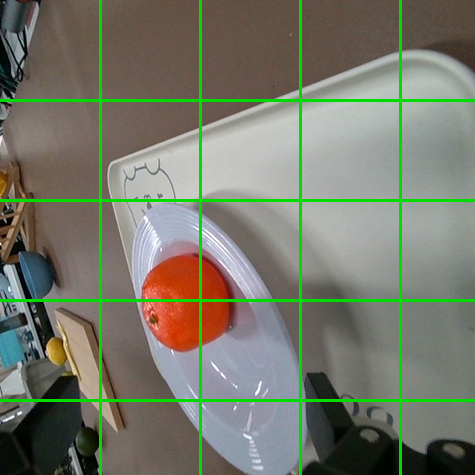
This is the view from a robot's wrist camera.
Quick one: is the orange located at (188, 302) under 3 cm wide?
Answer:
no
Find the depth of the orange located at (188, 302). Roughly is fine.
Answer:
27 cm
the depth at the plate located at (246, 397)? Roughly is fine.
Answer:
33 cm
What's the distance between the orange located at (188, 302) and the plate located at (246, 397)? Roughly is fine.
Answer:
12 cm
